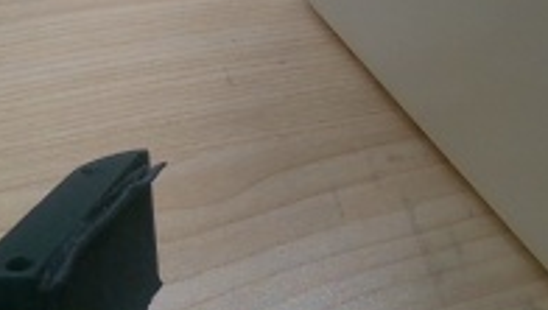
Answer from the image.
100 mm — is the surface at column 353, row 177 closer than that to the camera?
Nope.
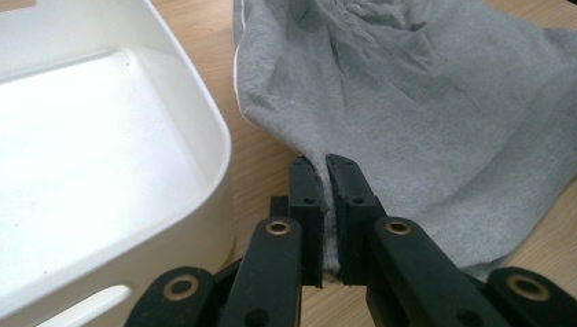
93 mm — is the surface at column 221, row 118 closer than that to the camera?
Nope.
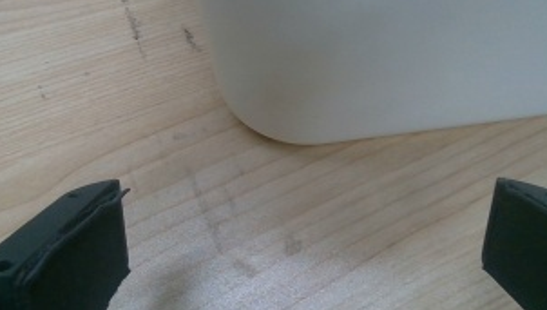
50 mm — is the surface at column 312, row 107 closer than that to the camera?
Nope.
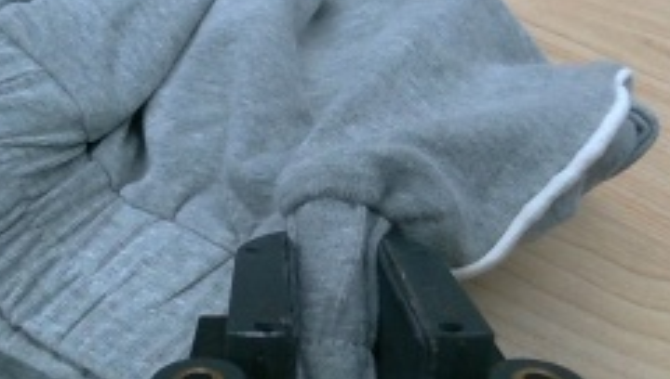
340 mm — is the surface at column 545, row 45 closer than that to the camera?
Yep.
